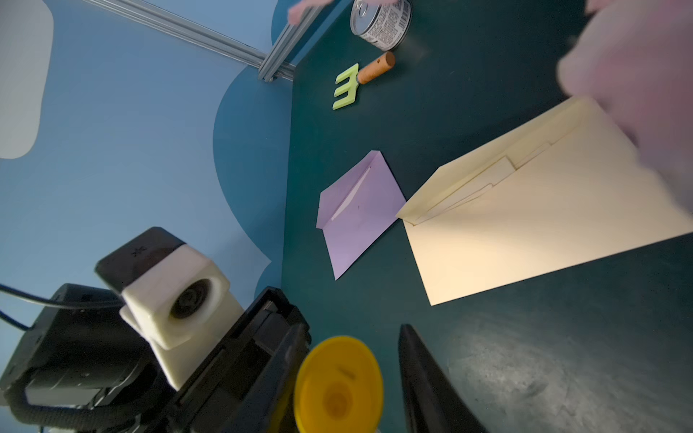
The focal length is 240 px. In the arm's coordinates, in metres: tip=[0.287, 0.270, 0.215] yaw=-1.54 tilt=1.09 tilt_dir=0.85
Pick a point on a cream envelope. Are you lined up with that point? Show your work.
Cream envelope: at (549, 199)
Where the gripper would land if lowered straight down: (545, 292)
Error right in the picture ≈ 0.012 m
Error up in the picture ≈ 0.077 m
Picture right, in the arm's axes = (cos(yaw), sin(yaw)) = (cos(-1.54), sin(-1.54)) = (0.031, -1.000)
Picture up, in the arm's axes = (-sin(yaw), cos(yaw)) = (1.000, 0.031)
Move = error right × picture right + error up × picture up = 0.012 × (0.031, -1.000) + 0.077 × (1.000, 0.031) = (0.077, -0.010) m
Target = tip + move = (0.287, 0.270) + (0.077, -0.010) = (0.364, 0.260) m
Distance to move = √(0.077² + (-0.010)²) = 0.078 m
Lined up (within 0.02 m)? 0.078 ≥ 0.02, so no
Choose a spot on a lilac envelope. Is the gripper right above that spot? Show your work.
Lilac envelope: at (362, 202)
Where the gripper would land if lowered straight down: (545, 292)
Error right in the picture ≈ -0.248 m
Error up in the picture ≈ 0.113 m
Picture right, in the arm's axes = (cos(yaw), sin(yaw)) = (cos(-1.54), sin(-1.54)) = (0.031, -1.000)
Picture up, in the arm's axes = (-sin(yaw), cos(yaw)) = (1.000, 0.031)
Move = error right × picture right + error up × picture up = -0.248 × (0.031, -1.000) + 0.113 × (1.000, 0.031) = (0.105, 0.252) m
Target = tip + move = (0.287, 0.270) + (0.105, 0.252) = (0.392, 0.522) m
Distance to move = √(0.105² + 0.252²) = 0.273 m
Lined up (within 0.02 m)? 0.273 ≥ 0.02, so no
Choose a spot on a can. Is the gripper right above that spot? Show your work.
Can: at (379, 21)
Where the gripper would land if lowered straight down: (545, 292)
Error right in the picture ≈ -0.139 m
Error up in the picture ≈ 0.337 m
Picture right, in the arm's axes = (cos(yaw), sin(yaw)) = (cos(-1.54), sin(-1.54)) = (0.031, -1.000)
Picture up, in the arm's axes = (-sin(yaw), cos(yaw)) = (1.000, 0.031)
Move = error right × picture right + error up × picture up = -0.139 × (0.031, -1.000) + 0.337 × (1.000, 0.031) = (0.333, 0.149) m
Target = tip + move = (0.287, 0.270) + (0.333, 0.149) = (0.620, 0.419) m
Distance to move = √(0.333² + 0.149²) = 0.365 m
Lined up (within 0.02 m)? 0.365 ≥ 0.02, so no
